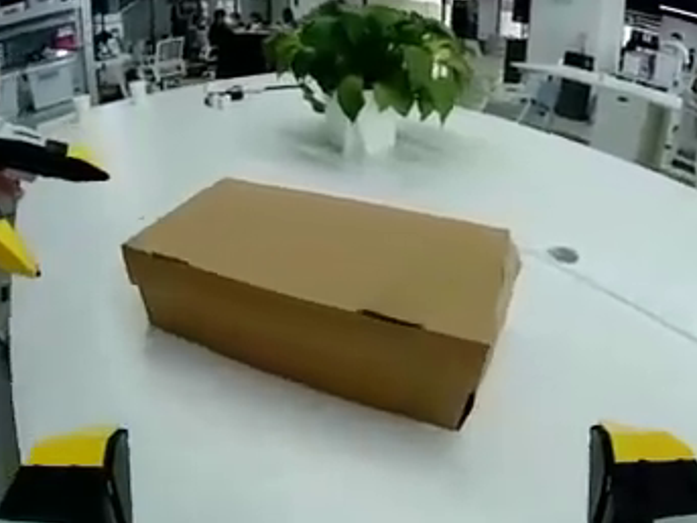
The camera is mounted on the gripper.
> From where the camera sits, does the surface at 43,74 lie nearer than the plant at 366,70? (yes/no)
No.
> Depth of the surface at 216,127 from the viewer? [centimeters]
99.0 centimeters.
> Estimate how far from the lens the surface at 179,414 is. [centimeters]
29.2 centimeters.
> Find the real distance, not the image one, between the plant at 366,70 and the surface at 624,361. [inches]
22.9 inches.
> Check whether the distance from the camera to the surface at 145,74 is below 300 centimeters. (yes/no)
No.
